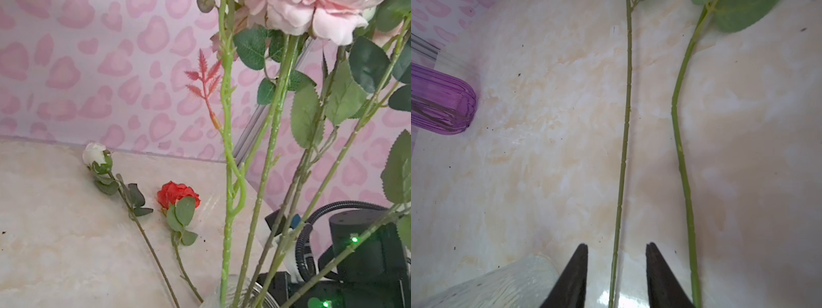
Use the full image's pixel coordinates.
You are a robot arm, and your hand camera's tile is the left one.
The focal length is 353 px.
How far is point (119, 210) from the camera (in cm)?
62.1
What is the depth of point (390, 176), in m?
0.280
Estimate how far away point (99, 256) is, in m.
0.517
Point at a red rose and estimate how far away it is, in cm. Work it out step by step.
Position in the image: (176, 194)
Opposite edges: (156, 196), (197, 194)
Span in pixels = √((197 − 156)² + (196 − 194)²) = 41 px
Real span ≈ 8.1 cm
Depth = focal length × real span / span in pixels = 353 × 8.1 / 41 = 69.7 cm
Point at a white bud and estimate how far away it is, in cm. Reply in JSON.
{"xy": [95, 153], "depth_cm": 65.6}
